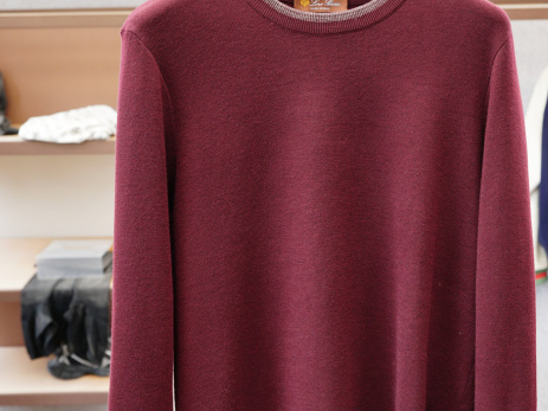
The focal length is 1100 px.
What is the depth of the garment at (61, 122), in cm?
322.3
